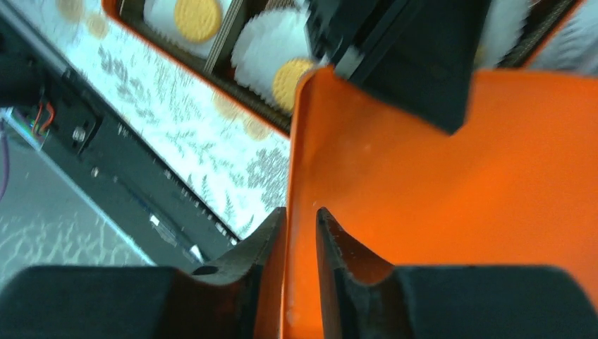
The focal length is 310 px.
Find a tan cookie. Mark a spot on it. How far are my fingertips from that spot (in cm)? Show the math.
Where the fingertips would meet: pixel (300, 210), depth ≈ 14.9 cm
Tan cookie: pixel (289, 74), depth ≈ 28.1 cm
Forward = object depth - fingertip depth = 28.1 - 14.9 = 13.2 cm
Right of the fingertips ≈ -1.1 cm
Down from the fingertips ≈ -10.9 cm
Distance = √(forward² + right² + down²) = √(13.2² + (-1.1)² + (-10.9)²) = 17.2 cm
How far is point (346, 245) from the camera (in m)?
0.092
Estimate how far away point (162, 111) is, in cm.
34.5
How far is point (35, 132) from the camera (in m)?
0.400
